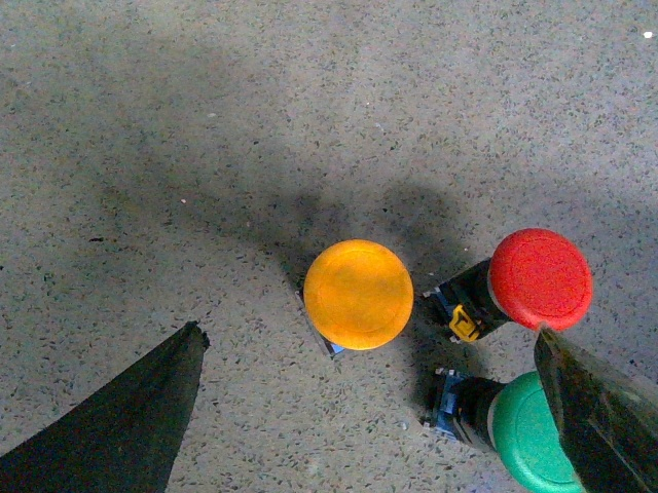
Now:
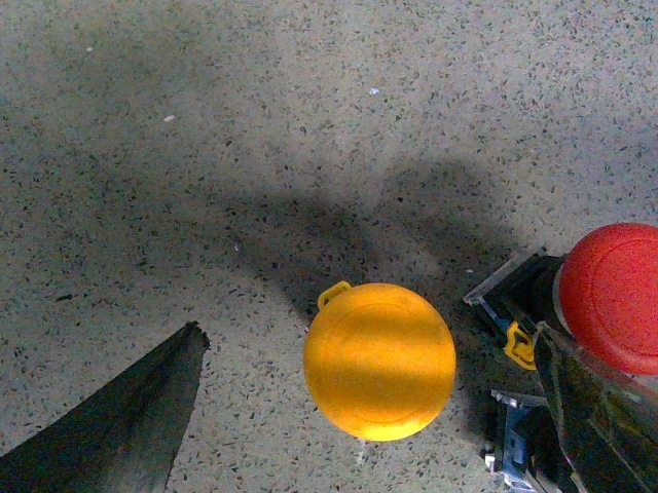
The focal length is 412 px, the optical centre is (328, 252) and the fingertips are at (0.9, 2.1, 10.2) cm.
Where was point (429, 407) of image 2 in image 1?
[387, 329]
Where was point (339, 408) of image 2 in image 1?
[327, 318]
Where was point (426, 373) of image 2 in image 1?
[391, 303]
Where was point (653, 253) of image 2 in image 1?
[551, 246]
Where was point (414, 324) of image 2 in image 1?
[387, 269]
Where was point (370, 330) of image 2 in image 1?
[356, 269]
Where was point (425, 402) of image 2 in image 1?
[388, 322]
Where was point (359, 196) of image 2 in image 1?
[353, 202]
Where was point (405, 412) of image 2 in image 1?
[373, 327]
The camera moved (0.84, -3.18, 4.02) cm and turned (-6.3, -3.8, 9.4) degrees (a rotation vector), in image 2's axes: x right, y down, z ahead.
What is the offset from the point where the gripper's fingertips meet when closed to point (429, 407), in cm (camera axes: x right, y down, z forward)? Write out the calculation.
Match in image 1: (387, 329)
Lens distortion: small
Without the rotation = (387, 329) rotated by (6.3, 3.8, -9.4) degrees = (422, 271)
Disparity in y = 271 − 407 = -136 px
Pixels from centre = 271 − 252 = 19 px
Depth = (focal length × move down − pixels from centre × move ahead) ÷ disparity = (412 × (-3.18) − 19 × 4.02) ÷ (-136) = (-1310.16 − 76.38) ÷ (-136) = -1386.54 ÷ (-136) = 10.2 cm
Right of the camera = (x − centre x) × depth ÷ focal length = (429 − 328) × 10.2 ÷ 412 = 2.5 cm
Down from the camera = (y − centre y) × depth ÷ focal length = (407 − 252) × 10.2 ÷ 412 = 3.8 cm
From the fingertips = (right, down, depth) − fingertips = (2.5, 3.8, 10.2) − (0.9, 2.1, 10.2) = (1.6, 1.7, 0.0) cm
Between the fingers? maybe
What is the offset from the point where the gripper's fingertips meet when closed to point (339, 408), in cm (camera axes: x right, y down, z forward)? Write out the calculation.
Match in image 1: (327, 318)
Lens distortion: small
Without the rotation = (327, 318) rotated by (6.3, 3.8, -9.4) degrees = (361, 270)
Disparity in y = 270 − 408 = -138 px
Pixels from centre = 270 − 252 = 18 px
Depth = (focal length × move down − pixels from centre × move ahead) ÷ disparity = (412 × (-3.18) − 18 × 4.02) ÷ (-138) = (-1310.16 − 72.36) ÷ (-138) = -1382.52 ÷ (-138) = 10.0 cm
Right of the camera = (x − centre x) × depth ÷ focal length = (339 − 328) × 10.0 ÷ 412 = 0.3 cm
Down from the camera = (y − centre y) × depth ÷ focal length = (408 − 252) × 10.0 ÷ 412 = 3.8 cm
From the fingertips = (right, down, depth) − fingertips = (0.3, 3.8, 10.0) − (0.9, 2.1, 10.2) = (-0.6, 1.7, -0.2) cm
Between the fingers? maybe
